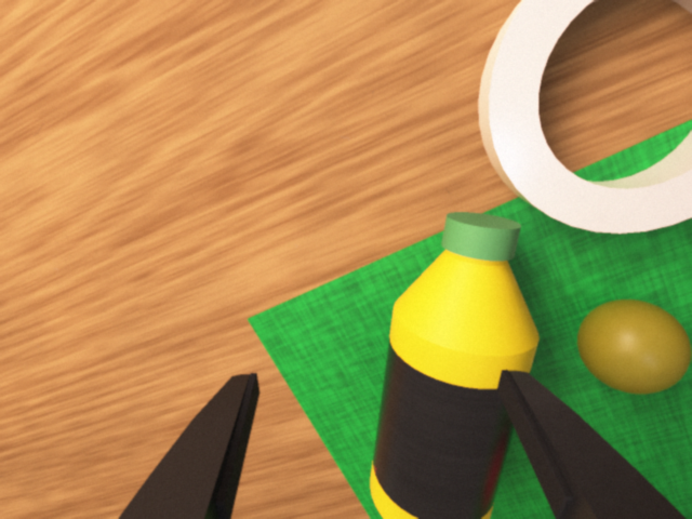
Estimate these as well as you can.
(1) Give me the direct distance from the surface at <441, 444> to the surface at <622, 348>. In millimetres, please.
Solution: 87
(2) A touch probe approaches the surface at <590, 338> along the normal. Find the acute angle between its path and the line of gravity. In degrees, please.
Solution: 77
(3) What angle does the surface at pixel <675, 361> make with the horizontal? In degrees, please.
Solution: 22
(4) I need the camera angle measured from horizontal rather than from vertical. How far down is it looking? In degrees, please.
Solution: 70
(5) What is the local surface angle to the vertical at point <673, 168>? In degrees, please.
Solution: 0
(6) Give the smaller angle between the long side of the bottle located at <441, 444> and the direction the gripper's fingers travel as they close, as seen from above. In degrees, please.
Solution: 85
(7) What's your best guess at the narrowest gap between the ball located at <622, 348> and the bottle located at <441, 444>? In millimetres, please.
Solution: 27
